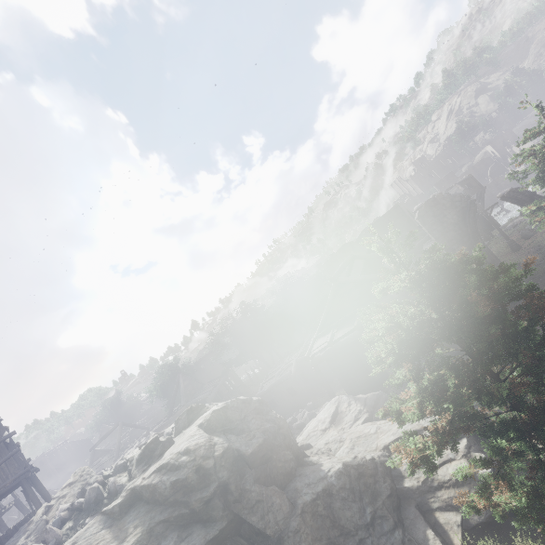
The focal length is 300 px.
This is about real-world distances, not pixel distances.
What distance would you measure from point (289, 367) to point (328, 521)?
21098 mm

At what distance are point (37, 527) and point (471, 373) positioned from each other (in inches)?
630

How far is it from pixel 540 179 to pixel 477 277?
10.8 m

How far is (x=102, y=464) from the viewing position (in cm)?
3203

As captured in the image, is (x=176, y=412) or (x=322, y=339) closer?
(x=322, y=339)

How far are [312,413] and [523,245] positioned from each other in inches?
980

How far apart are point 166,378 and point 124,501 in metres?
43.5

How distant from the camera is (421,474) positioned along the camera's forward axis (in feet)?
31.4

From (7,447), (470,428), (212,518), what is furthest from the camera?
(7,447)

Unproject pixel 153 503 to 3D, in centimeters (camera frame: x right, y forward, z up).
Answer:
(-342, 841, -668)

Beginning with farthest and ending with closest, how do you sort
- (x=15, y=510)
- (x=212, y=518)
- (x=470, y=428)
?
(x=15, y=510), (x=212, y=518), (x=470, y=428)

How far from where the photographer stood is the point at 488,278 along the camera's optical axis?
17.1ft

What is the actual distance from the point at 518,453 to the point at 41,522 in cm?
1584

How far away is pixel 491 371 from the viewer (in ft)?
19.3

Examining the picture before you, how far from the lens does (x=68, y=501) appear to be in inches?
459

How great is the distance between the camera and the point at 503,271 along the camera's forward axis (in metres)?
5.70

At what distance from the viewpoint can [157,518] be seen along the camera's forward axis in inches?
315

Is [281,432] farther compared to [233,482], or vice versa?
[281,432]

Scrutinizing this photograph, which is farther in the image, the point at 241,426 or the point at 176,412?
the point at 176,412

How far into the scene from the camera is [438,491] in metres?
9.02

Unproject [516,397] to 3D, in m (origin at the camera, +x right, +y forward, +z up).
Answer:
(3.47, 4.32, -1.79)

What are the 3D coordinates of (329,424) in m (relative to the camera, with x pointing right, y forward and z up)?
(3.08, 16.18, -8.30)

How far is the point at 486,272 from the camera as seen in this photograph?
5.27 metres
